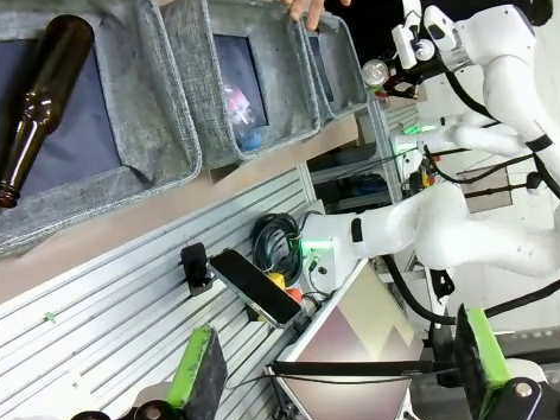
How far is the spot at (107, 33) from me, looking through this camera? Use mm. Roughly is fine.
435 mm
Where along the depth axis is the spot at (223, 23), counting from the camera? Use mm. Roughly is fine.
616 mm
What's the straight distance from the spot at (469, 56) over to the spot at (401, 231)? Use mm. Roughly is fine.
409 mm
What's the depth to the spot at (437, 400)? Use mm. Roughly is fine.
3119 mm
